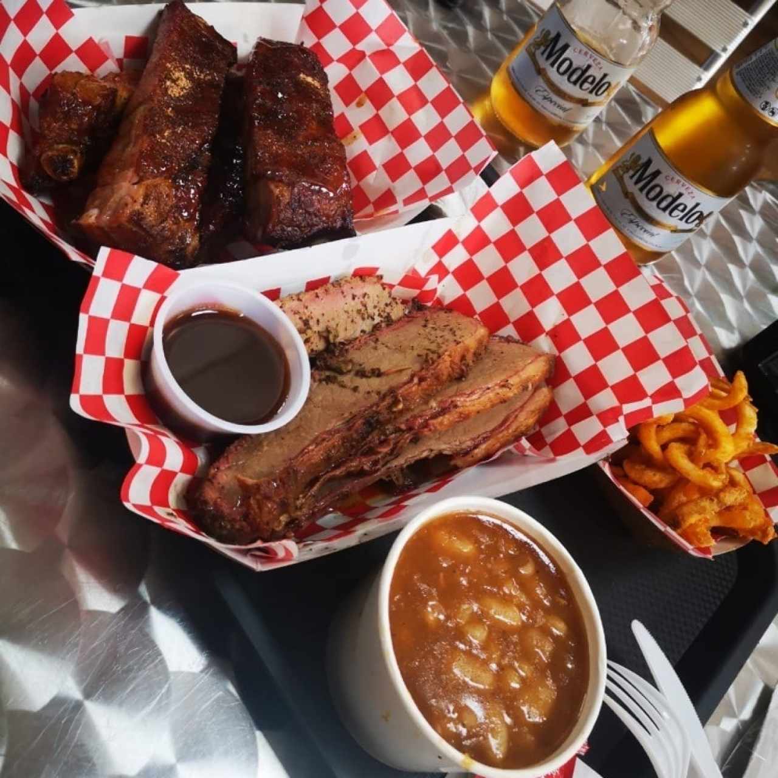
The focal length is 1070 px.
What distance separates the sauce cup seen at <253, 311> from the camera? Depth: 45.0 centimetres.
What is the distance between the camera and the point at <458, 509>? I'd estimate 41.8 centimetres.
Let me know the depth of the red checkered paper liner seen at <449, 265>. 51.5 centimetres from the camera.
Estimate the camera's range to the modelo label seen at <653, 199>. Approximately 54.5 centimetres.
